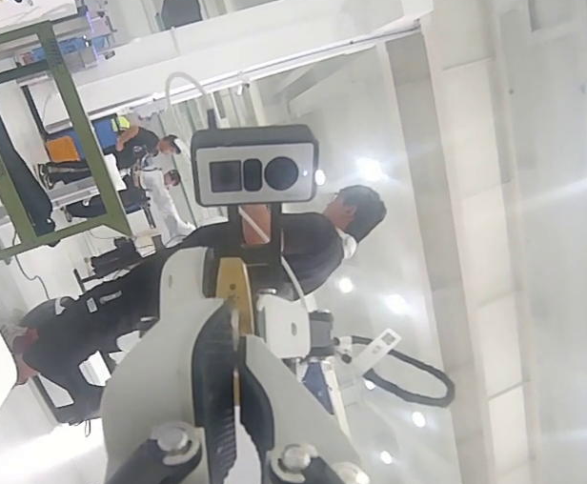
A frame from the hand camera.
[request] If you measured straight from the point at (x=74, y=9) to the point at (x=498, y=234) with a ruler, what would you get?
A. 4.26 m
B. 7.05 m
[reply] A
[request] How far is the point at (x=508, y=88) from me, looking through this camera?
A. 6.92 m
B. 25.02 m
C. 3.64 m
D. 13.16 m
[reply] C
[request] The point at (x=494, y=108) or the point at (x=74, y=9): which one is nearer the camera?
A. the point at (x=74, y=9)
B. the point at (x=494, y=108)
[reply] B
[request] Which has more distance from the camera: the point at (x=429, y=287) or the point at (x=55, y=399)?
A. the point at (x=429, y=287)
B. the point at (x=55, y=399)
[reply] A
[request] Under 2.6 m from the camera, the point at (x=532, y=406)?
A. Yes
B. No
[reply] B
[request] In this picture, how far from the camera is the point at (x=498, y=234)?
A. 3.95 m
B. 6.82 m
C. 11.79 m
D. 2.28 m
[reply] A
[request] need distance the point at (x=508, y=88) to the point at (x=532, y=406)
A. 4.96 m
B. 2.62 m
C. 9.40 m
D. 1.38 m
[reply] B
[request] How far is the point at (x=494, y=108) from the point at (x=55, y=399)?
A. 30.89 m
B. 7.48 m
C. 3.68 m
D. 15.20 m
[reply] C
